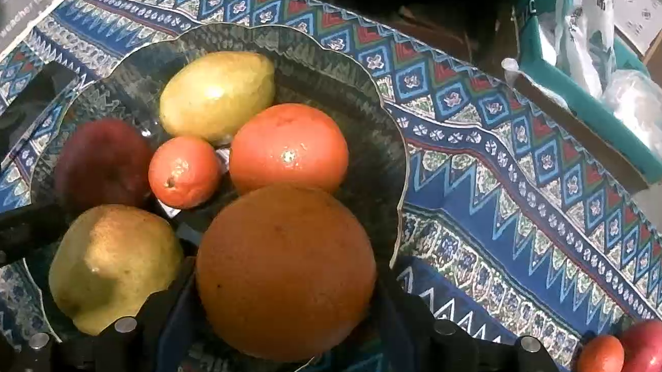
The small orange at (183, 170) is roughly 4 centimeters across.
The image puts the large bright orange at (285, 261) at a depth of 8 centimeters.
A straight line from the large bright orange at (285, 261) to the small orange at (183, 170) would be 11 centimeters long.
